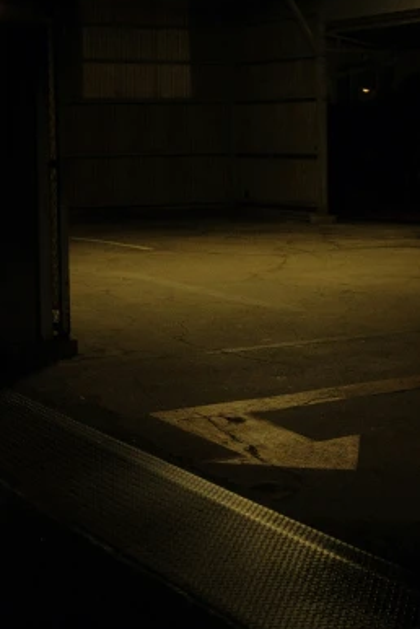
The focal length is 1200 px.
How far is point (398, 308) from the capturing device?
11.7 metres

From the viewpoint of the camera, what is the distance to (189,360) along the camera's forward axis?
9346 mm

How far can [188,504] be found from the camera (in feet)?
19.5

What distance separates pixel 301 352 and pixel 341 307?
2.35 metres

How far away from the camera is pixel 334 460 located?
6.61 metres

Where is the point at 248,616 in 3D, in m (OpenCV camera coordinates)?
(0.15, 1.15, 4.68)

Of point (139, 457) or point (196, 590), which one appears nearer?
point (196, 590)

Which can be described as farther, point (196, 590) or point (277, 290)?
point (277, 290)

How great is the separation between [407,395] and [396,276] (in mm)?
6161

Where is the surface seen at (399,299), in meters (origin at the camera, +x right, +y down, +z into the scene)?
(1.95, -0.15, 12.27)

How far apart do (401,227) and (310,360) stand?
11183mm

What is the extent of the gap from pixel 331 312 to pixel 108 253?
6.29 metres

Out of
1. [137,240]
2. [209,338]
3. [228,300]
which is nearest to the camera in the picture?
[209,338]

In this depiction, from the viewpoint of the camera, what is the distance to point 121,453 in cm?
682

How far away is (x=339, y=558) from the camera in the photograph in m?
5.12

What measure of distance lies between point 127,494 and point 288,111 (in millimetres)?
16655

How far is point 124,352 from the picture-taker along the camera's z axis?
31.9 feet

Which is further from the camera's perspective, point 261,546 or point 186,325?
point 186,325

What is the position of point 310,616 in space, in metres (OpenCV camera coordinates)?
(0.38, 1.14, 4.63)

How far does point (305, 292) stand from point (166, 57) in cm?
1151

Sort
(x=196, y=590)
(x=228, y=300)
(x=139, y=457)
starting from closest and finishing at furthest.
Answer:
(x=196, y=590)
(x=139, y=457)
(x=228, y=300)

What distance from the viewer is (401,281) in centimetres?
1361

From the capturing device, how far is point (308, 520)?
18.6ft
